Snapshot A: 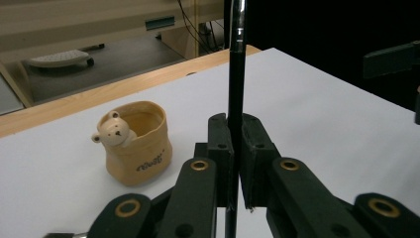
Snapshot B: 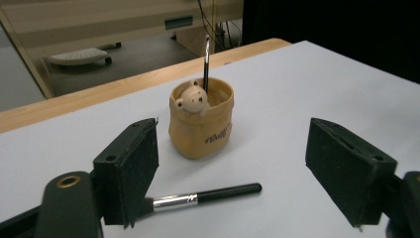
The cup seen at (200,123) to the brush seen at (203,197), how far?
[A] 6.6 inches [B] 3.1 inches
[B]
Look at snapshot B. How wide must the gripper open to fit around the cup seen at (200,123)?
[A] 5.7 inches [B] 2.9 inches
[B]
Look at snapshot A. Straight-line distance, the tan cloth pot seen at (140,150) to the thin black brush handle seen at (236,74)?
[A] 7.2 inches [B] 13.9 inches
[A]
